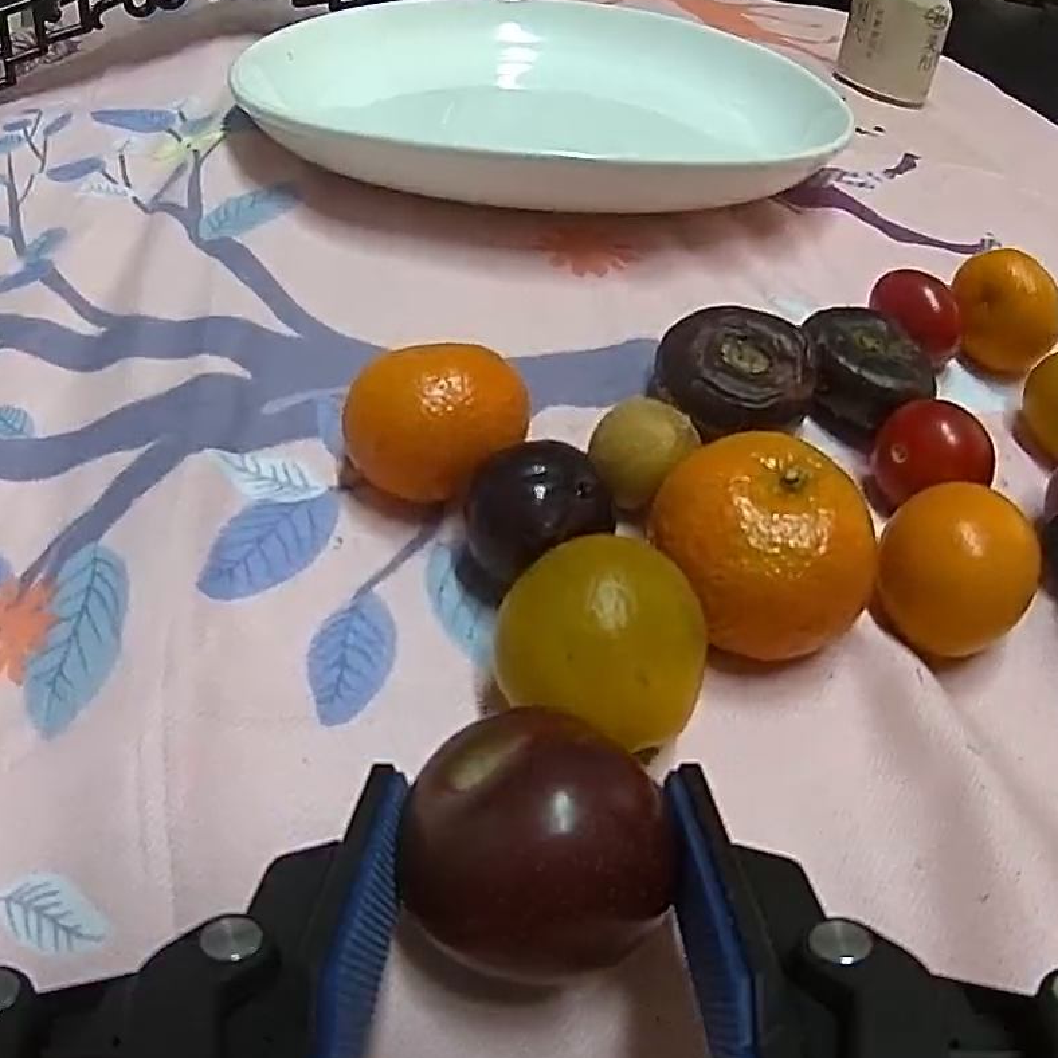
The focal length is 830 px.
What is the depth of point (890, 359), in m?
0.20
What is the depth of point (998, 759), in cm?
14.8
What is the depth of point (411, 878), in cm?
10.3
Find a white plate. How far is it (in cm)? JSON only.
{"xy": [498, 101], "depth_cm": 32.6}
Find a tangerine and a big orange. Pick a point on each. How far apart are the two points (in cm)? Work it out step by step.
Tangerine: at (960, 549), depth ≈ 14.8 cm
Big orange: at (759, 518), depth ≈ 14.3 cm
Difference across the image ≈ 4.5 cm
Depth difference = 14.8 - 14.3 = 0.5 cm
Distance = sqrt(difference across the image^2 + depth difference^2) = sqrt(4.5^2 + 0.5^2) = 4.5 cm
